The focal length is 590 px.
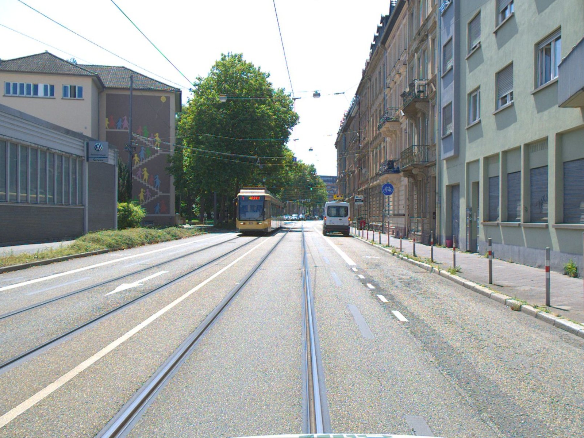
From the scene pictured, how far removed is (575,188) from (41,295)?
12.8m

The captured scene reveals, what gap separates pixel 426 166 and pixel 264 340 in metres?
25.5

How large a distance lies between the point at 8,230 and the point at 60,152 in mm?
6747

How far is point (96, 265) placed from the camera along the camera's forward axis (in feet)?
60.0

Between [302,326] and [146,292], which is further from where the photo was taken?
[146,292]

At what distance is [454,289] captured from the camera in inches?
512

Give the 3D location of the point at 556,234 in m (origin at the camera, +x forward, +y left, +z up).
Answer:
(15.56, -7.09, -0.41)

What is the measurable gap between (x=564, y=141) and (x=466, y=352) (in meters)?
10.7

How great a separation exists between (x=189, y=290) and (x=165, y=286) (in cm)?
100

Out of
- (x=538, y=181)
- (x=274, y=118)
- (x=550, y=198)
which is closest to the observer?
(x=550, y=198)

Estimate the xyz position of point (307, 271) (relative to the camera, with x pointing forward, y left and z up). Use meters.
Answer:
(16.60, -0.45, -1.42)

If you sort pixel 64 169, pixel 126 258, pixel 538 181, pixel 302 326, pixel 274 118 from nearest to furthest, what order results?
pixel 302 326 → pixel 538 181 → pixel 126 258 → pixel 64 169 → pixel 274 118

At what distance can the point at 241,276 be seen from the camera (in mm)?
15173

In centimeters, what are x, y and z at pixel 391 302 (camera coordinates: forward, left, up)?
(1093, -185, -148)

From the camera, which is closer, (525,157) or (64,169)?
(525,157)

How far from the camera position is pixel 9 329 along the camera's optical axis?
317 inches

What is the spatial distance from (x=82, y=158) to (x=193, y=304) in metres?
28.6

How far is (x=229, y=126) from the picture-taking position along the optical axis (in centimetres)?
5731

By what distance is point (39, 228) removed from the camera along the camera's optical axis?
30279 millimetres

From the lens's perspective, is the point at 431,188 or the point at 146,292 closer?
the point at 146,292

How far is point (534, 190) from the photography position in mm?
17600

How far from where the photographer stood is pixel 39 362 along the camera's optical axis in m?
6.22

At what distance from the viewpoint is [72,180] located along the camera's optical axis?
34.6 metres
